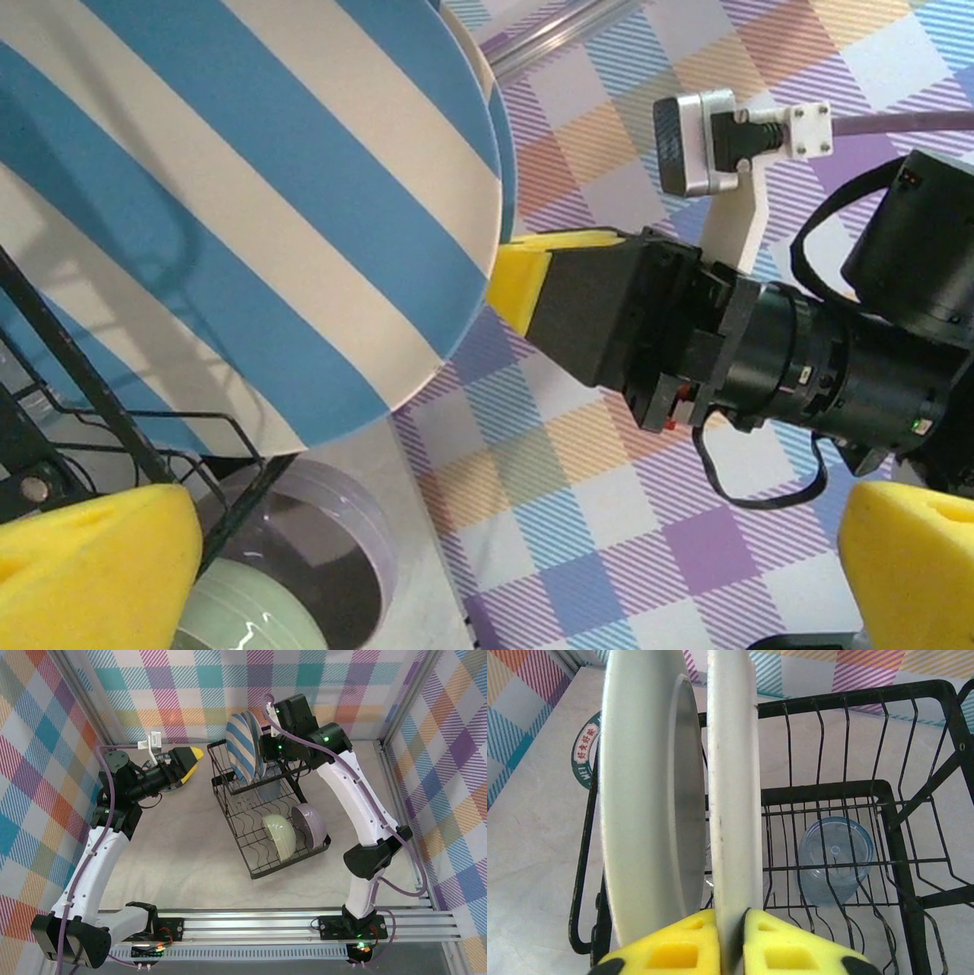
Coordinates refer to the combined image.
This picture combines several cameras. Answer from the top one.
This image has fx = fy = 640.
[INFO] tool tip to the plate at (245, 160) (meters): 0.189
